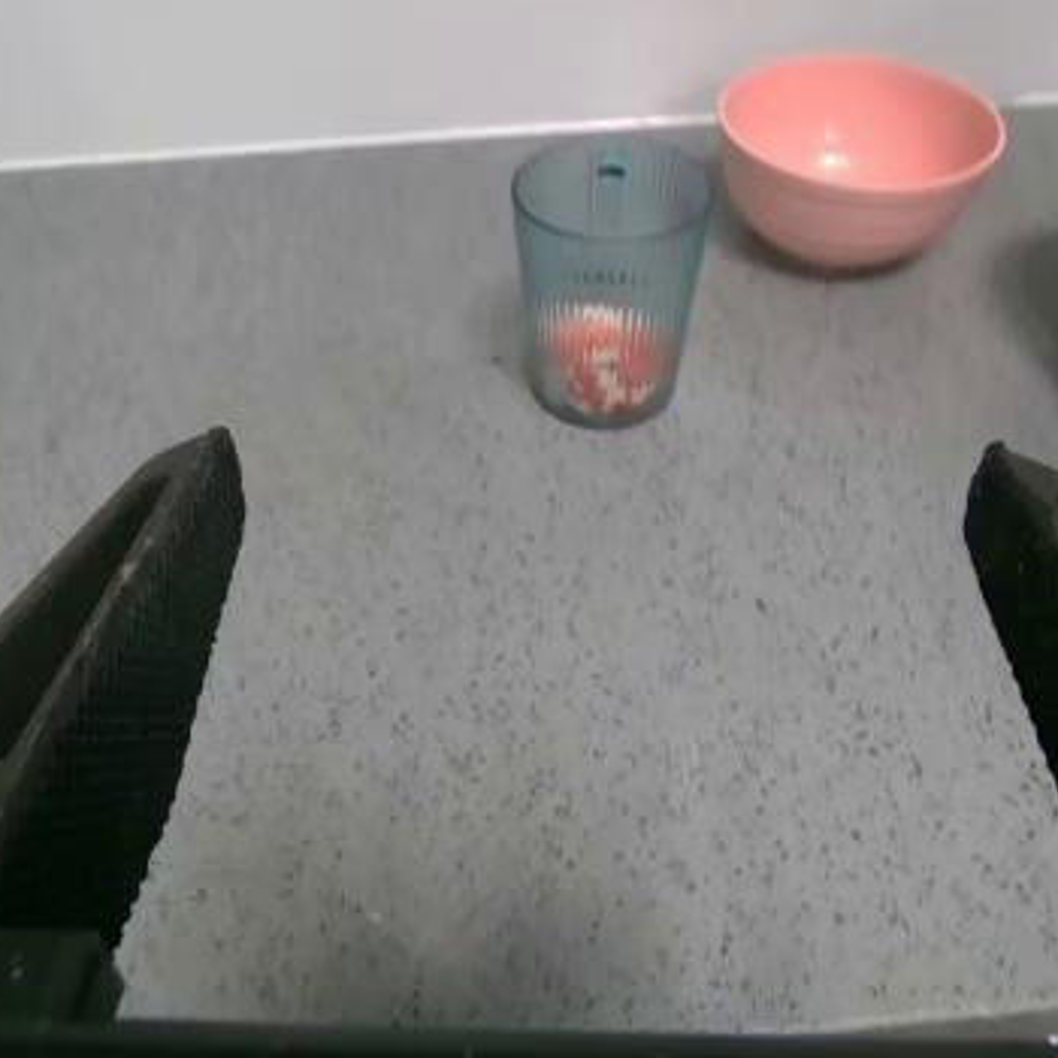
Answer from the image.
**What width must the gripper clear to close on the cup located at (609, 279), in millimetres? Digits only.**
75

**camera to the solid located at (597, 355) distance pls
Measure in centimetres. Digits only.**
43.3

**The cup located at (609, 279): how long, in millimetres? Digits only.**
130

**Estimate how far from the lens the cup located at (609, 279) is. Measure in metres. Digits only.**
0.403

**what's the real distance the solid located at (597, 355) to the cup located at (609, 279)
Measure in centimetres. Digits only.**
4.0

